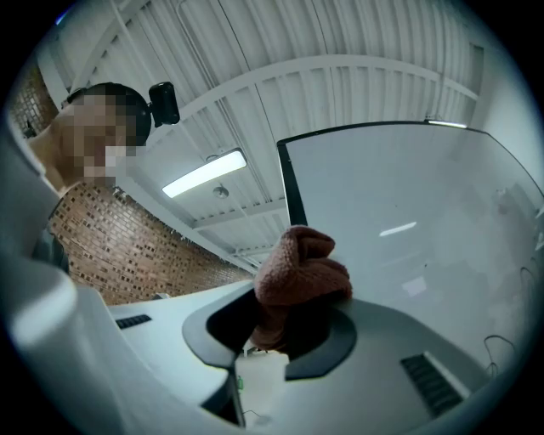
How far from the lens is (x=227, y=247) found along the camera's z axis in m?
3.250

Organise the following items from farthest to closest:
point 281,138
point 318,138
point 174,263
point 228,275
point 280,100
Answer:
point 228,275 > point 174,263 > point 281,138 > point 280,100 > point 318,138

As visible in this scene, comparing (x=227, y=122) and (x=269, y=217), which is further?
(x=269, y=217)

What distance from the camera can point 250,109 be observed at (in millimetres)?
1020

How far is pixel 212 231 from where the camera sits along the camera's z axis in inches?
107.44

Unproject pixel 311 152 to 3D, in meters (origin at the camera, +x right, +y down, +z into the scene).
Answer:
(0.083, -0.128, 0.238)

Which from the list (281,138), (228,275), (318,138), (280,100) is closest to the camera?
(318,138)

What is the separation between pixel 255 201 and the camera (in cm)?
209.0

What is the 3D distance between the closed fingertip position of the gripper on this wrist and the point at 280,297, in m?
0.036

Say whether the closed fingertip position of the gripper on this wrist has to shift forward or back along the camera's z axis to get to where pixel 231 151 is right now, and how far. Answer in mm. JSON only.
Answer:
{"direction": "forward", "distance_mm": 895}

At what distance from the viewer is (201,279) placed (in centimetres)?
217.7

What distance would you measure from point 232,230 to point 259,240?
0.755 meters

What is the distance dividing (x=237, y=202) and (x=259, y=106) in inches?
54.30

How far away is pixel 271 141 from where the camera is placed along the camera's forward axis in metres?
1.305

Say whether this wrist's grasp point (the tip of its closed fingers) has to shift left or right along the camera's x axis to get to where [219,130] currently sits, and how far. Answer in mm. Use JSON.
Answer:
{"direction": "left", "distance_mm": 531}

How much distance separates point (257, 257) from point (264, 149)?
3094 millimetres

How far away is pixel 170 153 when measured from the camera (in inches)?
50.04

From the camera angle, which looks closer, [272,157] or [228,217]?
[272,157]

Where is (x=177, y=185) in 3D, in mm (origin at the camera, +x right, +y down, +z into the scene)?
(-1036, -335, 1226)

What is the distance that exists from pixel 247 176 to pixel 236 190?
1.046ft

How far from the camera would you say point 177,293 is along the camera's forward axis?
5.257 ft

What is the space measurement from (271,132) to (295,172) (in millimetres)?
1291

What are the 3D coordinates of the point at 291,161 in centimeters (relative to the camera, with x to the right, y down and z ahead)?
(4.0, -10.6, 23.9)

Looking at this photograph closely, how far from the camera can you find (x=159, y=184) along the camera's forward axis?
162.6cm

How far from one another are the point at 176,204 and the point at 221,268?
1.790m

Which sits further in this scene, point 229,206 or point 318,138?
point 229,206

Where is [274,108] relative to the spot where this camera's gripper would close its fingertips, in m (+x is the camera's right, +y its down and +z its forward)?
(0.042, -1.089, 0.917)
